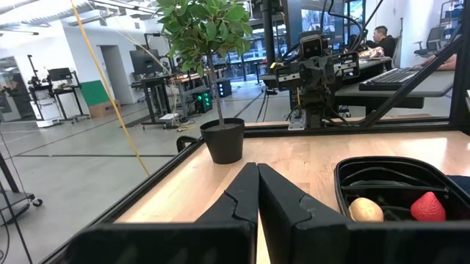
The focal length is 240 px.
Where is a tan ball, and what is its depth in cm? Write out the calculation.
Pixel: (366, 212)
Opposite edges: (349, 209), (381, 209)
Size in the image = 381 - 349 = 32 px
Physical size ≈ 4.2 cm
Depth = focal length * physical size / size in the image = 240 * 4.2 / 32 = 31.5 cm
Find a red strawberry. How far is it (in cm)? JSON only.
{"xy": [428, 212], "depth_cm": 31.4}
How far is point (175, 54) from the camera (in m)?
0.618
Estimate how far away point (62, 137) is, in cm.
492.9
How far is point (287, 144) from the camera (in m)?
0.699
